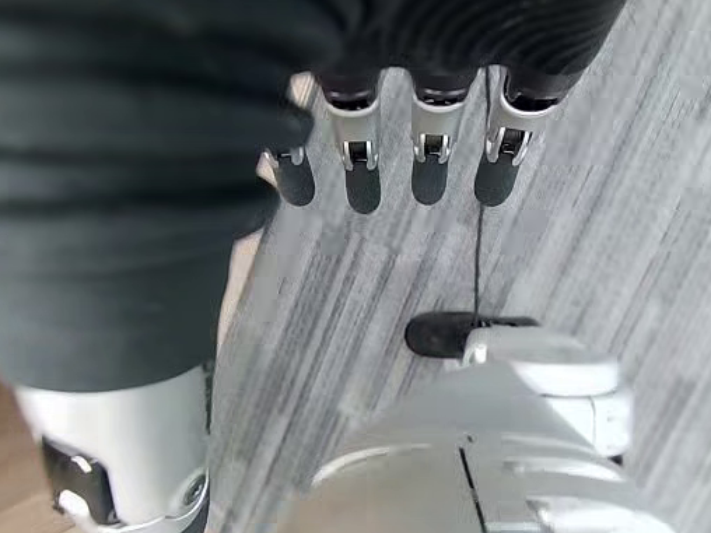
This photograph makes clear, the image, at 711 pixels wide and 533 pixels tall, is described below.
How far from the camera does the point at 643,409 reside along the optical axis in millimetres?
567

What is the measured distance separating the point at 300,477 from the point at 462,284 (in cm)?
38.2

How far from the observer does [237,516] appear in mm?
677

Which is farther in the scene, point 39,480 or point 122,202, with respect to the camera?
point 39,480

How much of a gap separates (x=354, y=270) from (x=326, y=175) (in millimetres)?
143

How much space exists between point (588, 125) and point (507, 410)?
0.522 m

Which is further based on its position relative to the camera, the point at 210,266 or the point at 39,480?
the point at 39,480

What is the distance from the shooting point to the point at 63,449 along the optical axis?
6.6 centimetres

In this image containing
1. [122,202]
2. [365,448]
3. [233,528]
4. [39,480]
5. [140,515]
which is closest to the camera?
[122,202]

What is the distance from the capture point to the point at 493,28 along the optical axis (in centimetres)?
7.5

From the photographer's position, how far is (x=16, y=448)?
561 millimetres

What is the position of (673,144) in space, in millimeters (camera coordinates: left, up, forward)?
(-388, 148, 563)

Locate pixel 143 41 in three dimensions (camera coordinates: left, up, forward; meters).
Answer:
(0.022, 0.024, 0.048)

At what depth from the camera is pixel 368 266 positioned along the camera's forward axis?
2.081ft

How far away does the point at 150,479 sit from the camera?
0.237ft

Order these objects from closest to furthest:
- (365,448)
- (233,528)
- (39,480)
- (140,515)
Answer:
1. (140,515)
2. (365,448)
3. (39,480)
4. (233,528)

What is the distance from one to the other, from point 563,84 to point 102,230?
0.347 feet

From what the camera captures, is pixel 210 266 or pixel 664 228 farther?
pixel 664 228

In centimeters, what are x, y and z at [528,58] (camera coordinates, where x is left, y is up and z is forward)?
(-3.3, 4.0, 9.0)

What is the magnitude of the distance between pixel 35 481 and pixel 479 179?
2.142ft

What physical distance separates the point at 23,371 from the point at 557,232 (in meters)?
0.614

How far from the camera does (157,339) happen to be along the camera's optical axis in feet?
0.205

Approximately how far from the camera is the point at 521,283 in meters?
0.595
